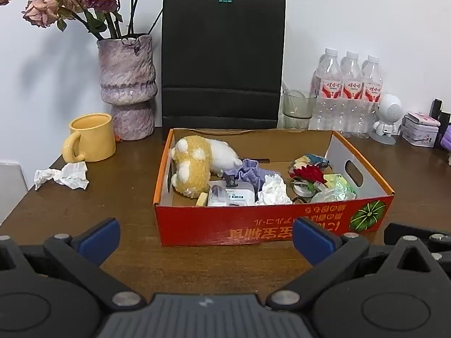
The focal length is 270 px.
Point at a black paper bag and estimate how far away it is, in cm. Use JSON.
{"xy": [221, 51], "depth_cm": 53.0}
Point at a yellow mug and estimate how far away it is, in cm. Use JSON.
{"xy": [92, 139], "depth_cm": 51.4}
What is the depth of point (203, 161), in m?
0.429
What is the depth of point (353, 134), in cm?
66.9
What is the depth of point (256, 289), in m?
0.281
